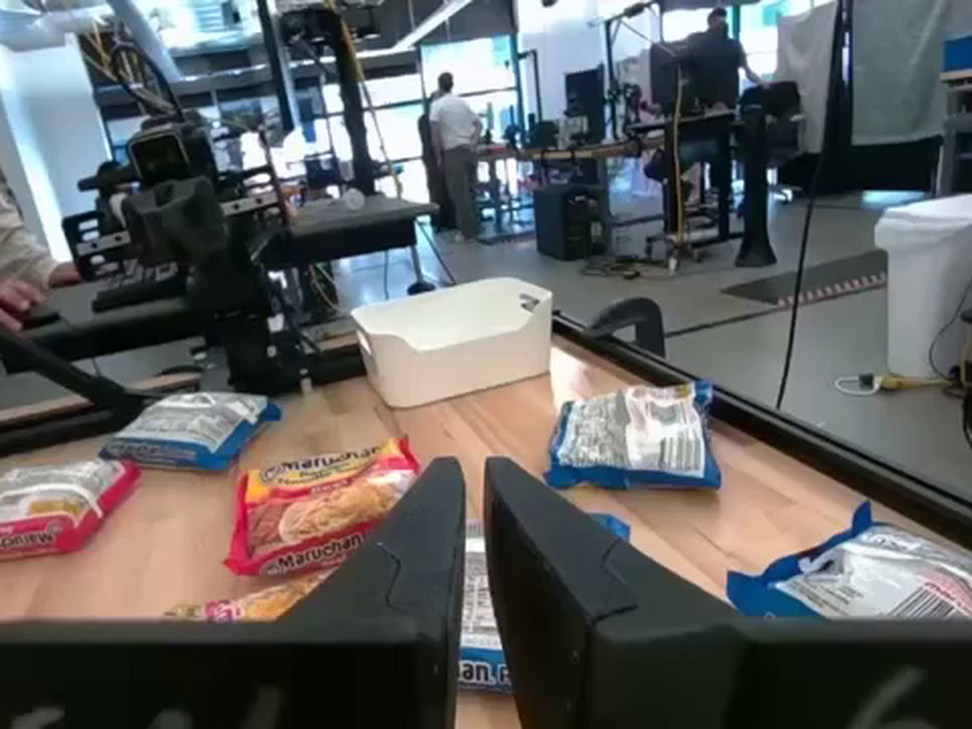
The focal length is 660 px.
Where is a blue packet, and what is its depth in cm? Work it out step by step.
Location: (630, 436)
Endpoints: (550, 437), (706, 434)
Size in the image = √((706 − 550)² + (437 − 434)²) = 156 px
Real size ≈ 10.7 cm
Depth = focal length × real size ÷ size in the image = 660 × 10.7 ÷ 156 = 45.3 cm
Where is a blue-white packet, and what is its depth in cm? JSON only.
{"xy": [877, 574], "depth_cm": 26.9}
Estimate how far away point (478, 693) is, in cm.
30.4
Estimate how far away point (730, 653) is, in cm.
4.1
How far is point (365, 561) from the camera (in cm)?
6.8
